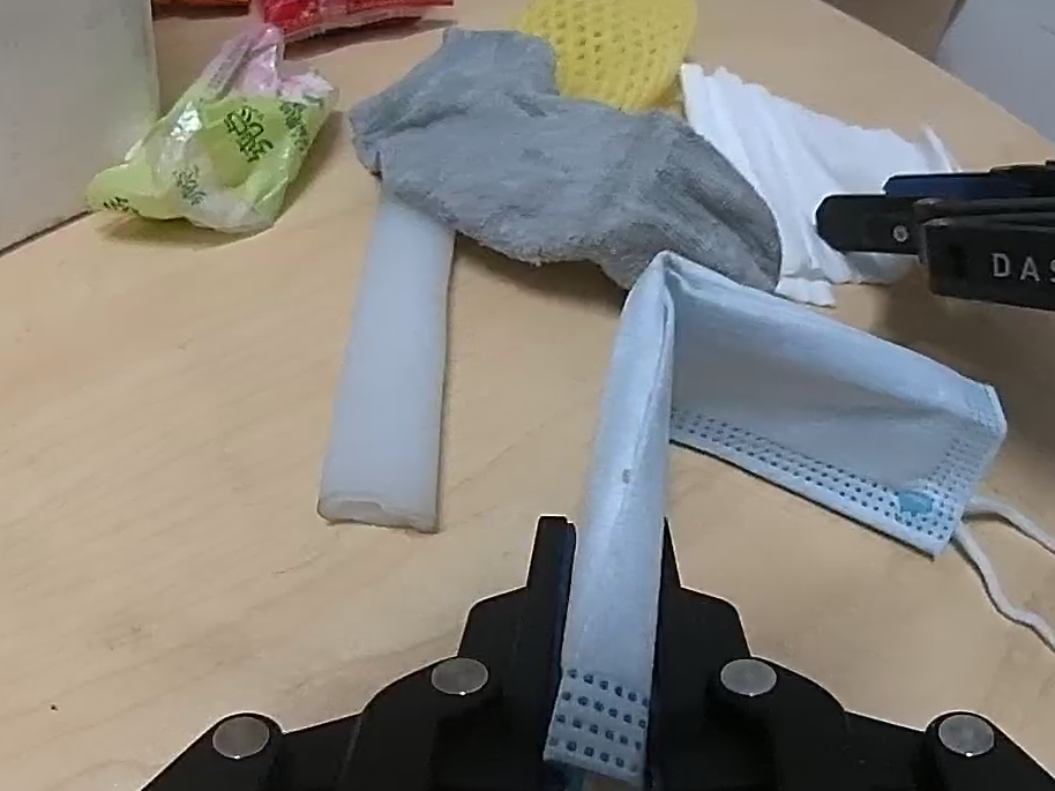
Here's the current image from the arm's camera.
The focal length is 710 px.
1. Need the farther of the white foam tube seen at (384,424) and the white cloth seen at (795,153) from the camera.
The white cloth.
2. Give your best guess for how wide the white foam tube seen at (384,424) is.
Approx. 2.3 cm.
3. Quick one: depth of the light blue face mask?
Approx. 13.8 cm.
